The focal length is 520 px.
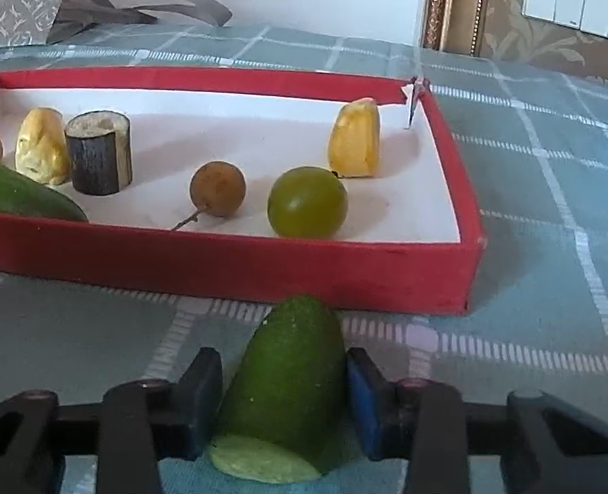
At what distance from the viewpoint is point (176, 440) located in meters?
0.090

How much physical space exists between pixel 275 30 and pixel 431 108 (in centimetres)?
35.7

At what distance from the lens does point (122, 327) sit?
0.190 m

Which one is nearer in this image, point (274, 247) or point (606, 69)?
point (274, 247)

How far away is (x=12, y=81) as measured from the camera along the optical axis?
0.341 metres

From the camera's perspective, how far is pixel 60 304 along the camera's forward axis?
196mm

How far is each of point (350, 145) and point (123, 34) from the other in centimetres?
43.1

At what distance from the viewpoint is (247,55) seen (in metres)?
0.500

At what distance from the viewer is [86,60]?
475mm

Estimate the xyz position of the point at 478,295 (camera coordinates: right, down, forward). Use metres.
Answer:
(0.077, 0.021, 0.221)

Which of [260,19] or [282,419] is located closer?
[282,419]

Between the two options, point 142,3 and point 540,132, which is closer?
point 540,132

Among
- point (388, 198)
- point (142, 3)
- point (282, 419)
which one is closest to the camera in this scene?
point (282, 419)

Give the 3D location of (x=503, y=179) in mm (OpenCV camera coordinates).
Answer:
(128, -43, 318)

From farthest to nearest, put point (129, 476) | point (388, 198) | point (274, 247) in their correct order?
point (388, 198) → point (274, 247) → point (129, 476)

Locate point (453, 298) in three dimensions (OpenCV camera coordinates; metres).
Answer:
(0.058, 0.020, 0.197)

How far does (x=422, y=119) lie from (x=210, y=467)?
0.834ft

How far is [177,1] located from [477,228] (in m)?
0.527

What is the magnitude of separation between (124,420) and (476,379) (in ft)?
0.454

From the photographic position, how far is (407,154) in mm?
318

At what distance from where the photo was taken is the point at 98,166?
0.250m

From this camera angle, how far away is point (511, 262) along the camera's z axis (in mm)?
243

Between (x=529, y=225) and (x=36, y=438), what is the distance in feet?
0.875
